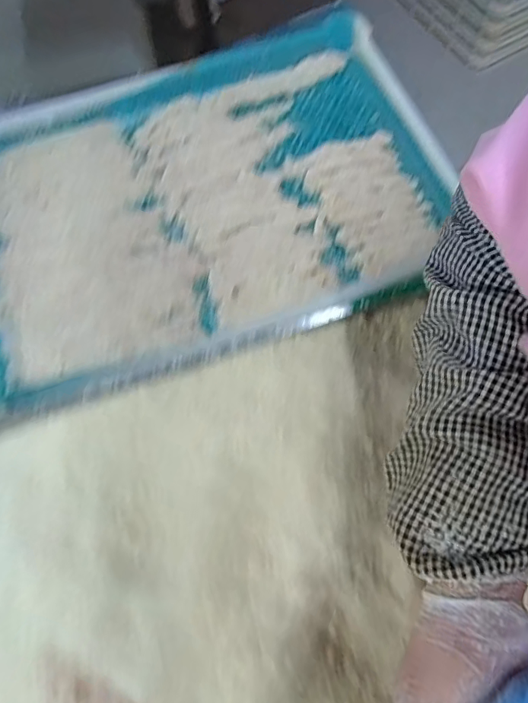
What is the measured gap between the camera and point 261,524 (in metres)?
0.452

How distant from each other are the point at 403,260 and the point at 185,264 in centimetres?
25.4

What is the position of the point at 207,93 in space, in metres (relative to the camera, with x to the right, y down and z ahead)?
(-0.078, -0.357, 0.652)

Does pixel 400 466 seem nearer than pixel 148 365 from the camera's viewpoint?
Yes

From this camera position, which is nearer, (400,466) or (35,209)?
(400,466)

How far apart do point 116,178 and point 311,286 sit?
0.290 meters

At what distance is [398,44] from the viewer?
1.644m

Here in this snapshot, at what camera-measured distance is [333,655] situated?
0.436m

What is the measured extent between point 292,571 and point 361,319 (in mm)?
238

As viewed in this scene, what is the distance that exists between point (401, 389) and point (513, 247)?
0.251m

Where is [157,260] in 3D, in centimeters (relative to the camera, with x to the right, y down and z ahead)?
(-12.3, -11.1, 58.5)

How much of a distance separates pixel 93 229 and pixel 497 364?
0.495 meters

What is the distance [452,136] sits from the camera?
6.004 feet

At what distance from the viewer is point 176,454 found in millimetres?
472

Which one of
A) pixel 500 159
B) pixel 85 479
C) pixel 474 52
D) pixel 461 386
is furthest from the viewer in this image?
pixel 474 52

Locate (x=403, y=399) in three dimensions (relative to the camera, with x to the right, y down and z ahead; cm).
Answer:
(13.5, 4.4, 47.5)

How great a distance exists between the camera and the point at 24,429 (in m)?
0.503

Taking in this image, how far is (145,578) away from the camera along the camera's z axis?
0.458m

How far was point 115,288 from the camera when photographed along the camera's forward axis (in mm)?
580

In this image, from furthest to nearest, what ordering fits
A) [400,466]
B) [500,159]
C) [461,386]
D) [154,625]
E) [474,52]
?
[474,52], [154,625], [400,466], [461,386], [500,159]

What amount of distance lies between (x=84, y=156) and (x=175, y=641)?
0.551 m

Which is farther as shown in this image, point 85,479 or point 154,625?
point 85,479

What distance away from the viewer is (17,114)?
2.078 feet
